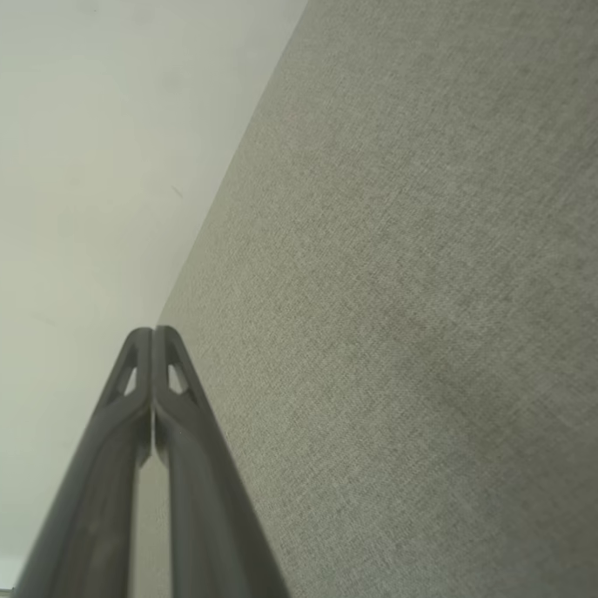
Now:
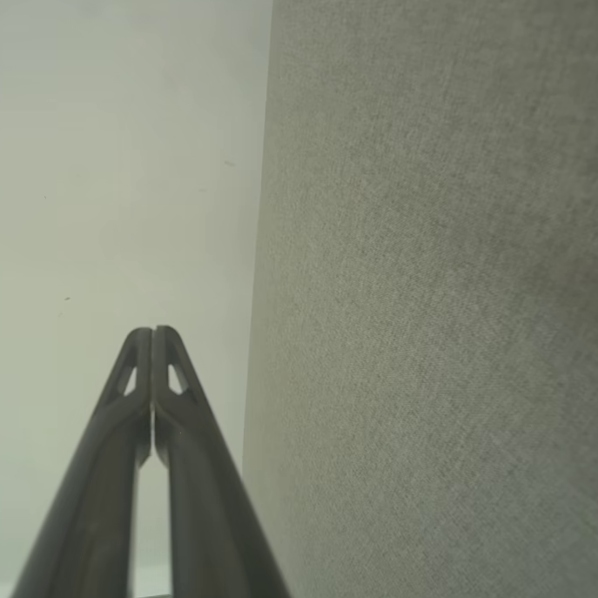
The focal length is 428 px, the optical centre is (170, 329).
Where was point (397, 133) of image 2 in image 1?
[338, 226]
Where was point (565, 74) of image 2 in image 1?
[468, 233]
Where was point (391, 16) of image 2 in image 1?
[365, 137]
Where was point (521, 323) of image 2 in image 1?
[381, 398]
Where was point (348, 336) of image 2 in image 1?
[243, 374]
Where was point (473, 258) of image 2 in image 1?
[362, 340]
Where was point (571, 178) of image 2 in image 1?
[447, 305]
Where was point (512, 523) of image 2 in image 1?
[328, 549]
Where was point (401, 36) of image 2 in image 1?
[367, 156]
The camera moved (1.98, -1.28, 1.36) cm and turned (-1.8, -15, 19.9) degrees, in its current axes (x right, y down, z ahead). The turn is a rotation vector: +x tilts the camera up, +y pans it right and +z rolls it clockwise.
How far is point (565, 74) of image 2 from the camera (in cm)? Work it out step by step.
Match in image 1: (468, 233)
Lens distortion: too large to triangulate
Depth ≈ 10.3 cm
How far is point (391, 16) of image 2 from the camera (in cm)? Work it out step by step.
Match in image 1: (365, 137)
Lens distortion: too large to triangulate
Depth ≈ 17.2 cm
